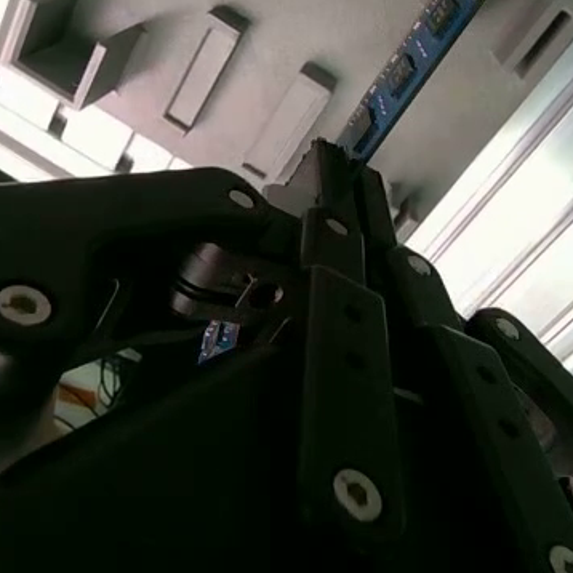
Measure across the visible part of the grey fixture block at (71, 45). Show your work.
True size ~ 5.0 cm
Edge pixels: (18, 11), (121, 76)
Size in the image = sqrt((121 - 18)**2 + (76 - 11)**2) = 122 px
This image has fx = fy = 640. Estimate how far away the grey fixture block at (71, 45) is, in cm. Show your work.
Distance = focal length * true size / size in the image = 640 * 5.0 / 122 = 26.2 cm
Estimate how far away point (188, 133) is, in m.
0.310
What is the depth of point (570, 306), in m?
0.328
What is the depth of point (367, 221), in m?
0.144
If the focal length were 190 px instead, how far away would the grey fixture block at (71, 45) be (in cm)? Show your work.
Distance = focal length * true size / size in the image = 190 * 5.0 / 122 = 7.8 cm
